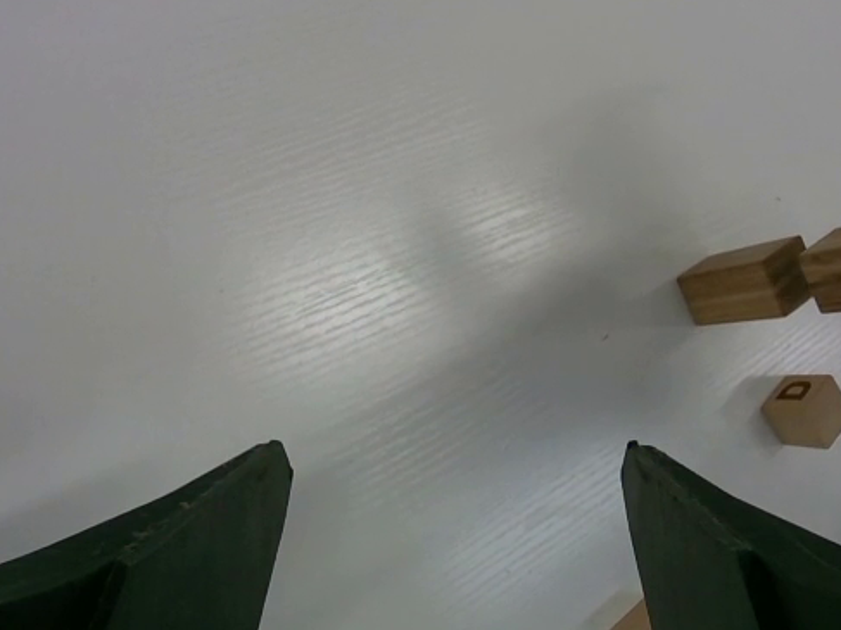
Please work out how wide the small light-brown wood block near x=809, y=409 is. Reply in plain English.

Width-wise, the small light-brown wood block near x=809, y=409 comes in at 4.1cm.

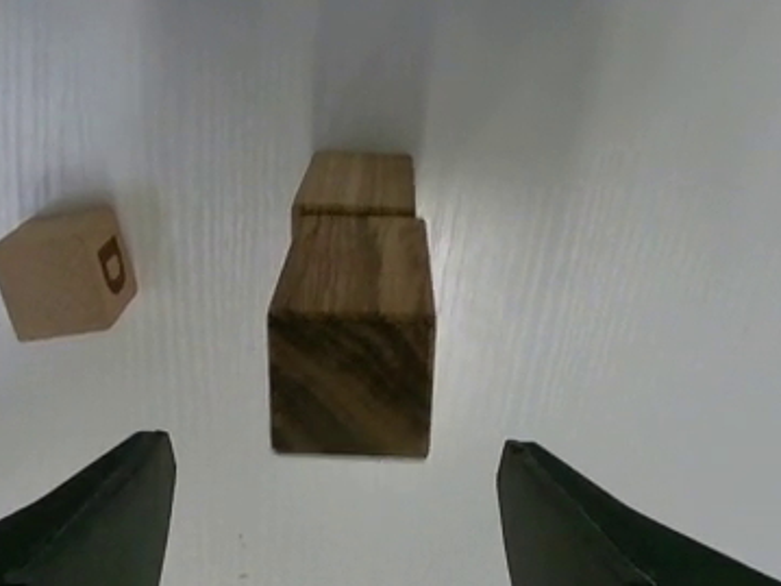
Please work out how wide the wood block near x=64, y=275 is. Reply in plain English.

Width-wise, the wood block near x=64, y=275 comes in at 3.8cm.

